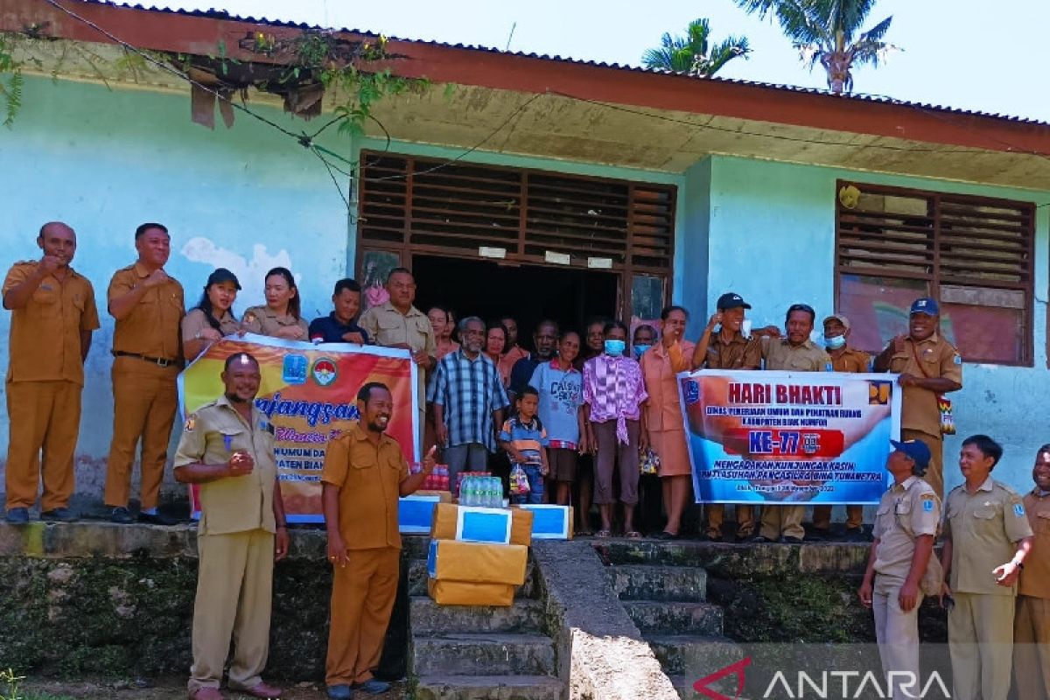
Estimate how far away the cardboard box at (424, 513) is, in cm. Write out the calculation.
Endpoints: (399, 501), (450, 501)
True span ~ 30.8 cm
Apparent span = 450 - 399 = 51 px
Focal length ~ 1020 px
Distance = focal length * true span / apparent span = 1020 * 30.8 / 51 = 616.0 cm
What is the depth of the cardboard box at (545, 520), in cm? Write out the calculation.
Endpoints: (518, 507), (571, 507)
True span ~ 32.2 cm
Apparent span = 571 - 518 = 53 px
Distance = focal length * true span / apparent span = 1020 * 32.2 / 53 = 619.7 cm
